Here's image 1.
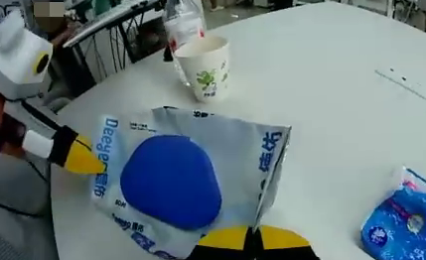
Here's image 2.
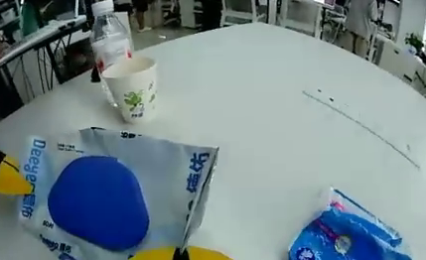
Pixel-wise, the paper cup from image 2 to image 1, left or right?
Right

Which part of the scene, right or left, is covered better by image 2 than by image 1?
Right

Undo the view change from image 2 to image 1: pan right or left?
Right

